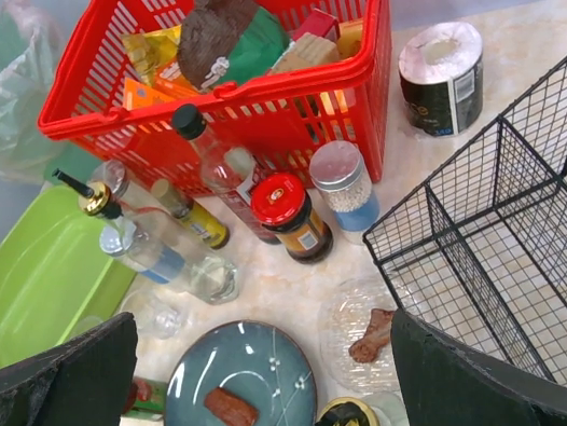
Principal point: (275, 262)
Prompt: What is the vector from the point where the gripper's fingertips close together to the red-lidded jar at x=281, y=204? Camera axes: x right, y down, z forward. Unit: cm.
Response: 1.0, -8.5, 32.7

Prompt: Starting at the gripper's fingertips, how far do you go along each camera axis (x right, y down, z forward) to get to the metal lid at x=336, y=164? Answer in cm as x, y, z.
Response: 6.9, -12.4, 30.1

